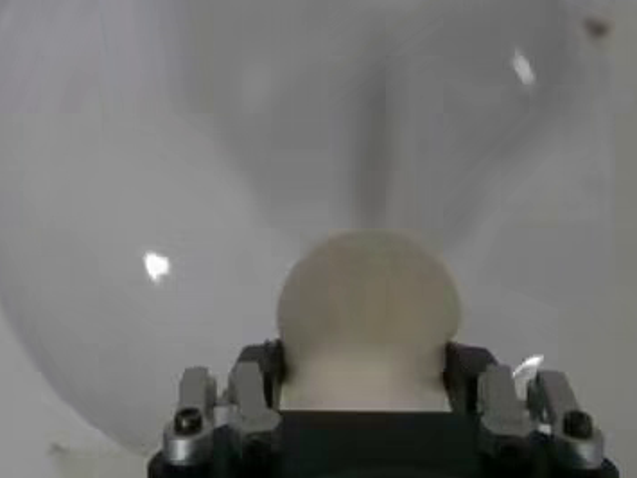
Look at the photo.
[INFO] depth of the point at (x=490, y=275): 29.6 cm
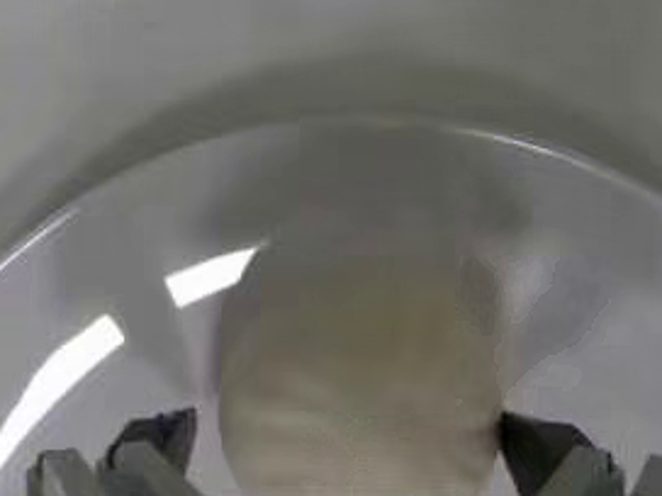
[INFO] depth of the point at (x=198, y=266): 23.3 cm
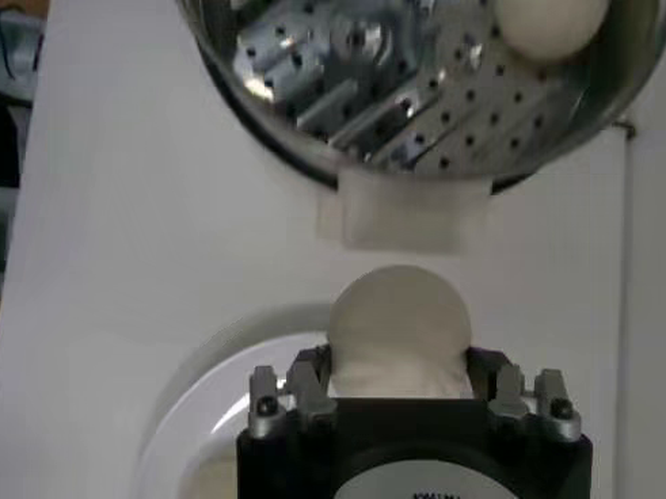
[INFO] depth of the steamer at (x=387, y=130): 29.9 cm
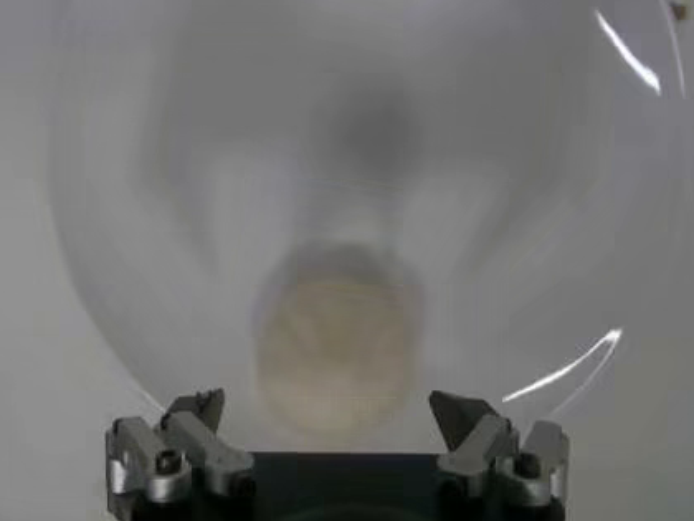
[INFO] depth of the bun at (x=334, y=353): 30.4 cm
